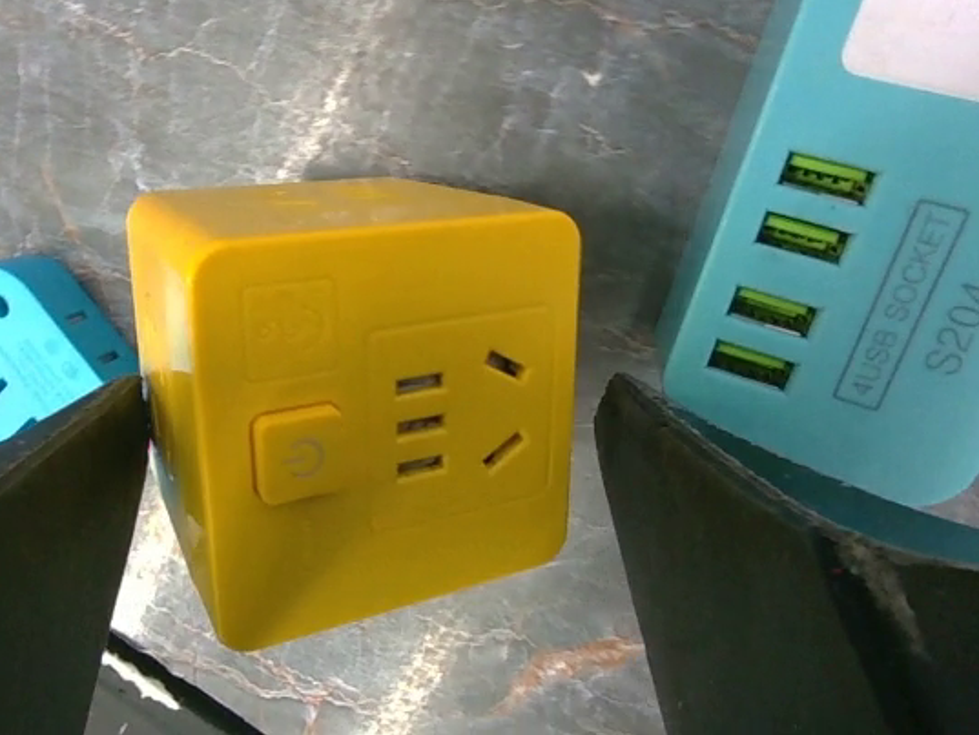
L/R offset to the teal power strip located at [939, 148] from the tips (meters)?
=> right by 0.081 m
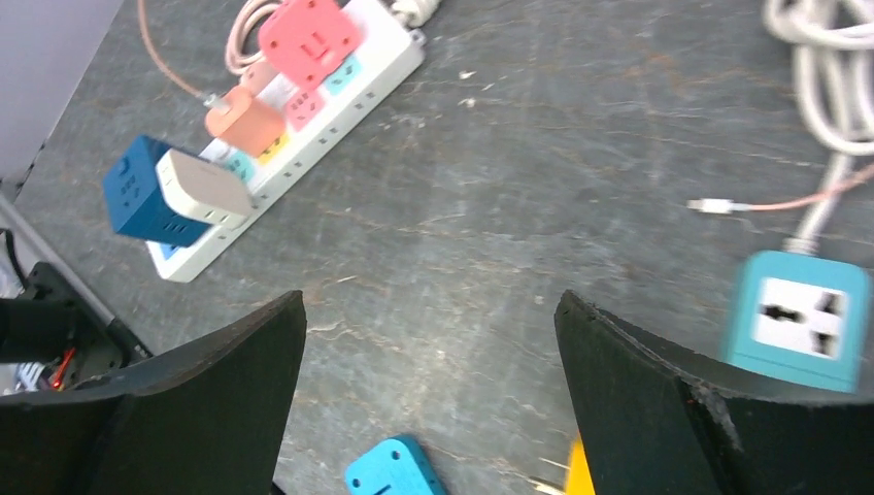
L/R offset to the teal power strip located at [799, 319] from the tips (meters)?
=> right by 0.180 m
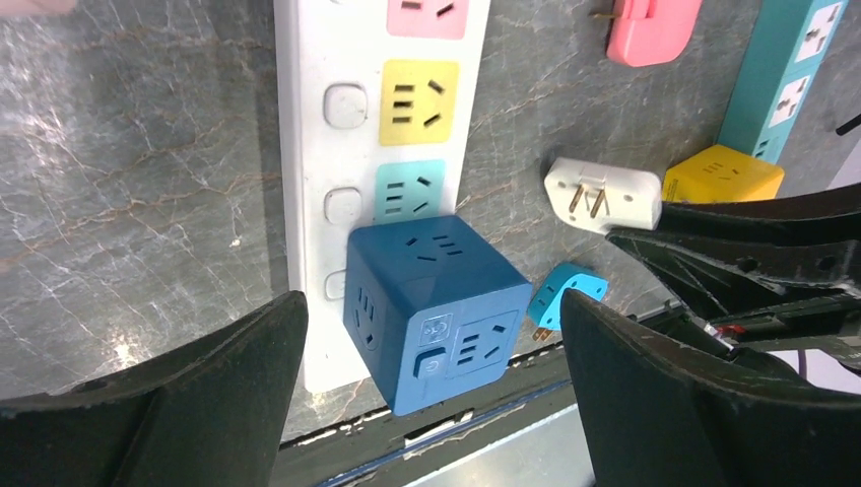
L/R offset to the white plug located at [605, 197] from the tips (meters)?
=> right by 0.101 m
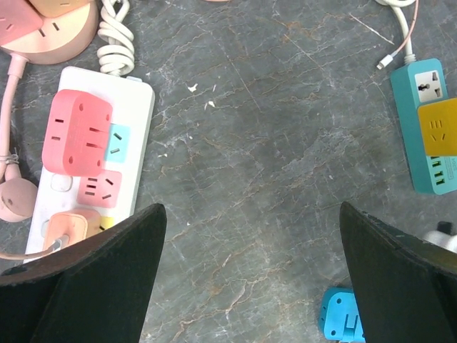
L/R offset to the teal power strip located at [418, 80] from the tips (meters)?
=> right by 0.192 m
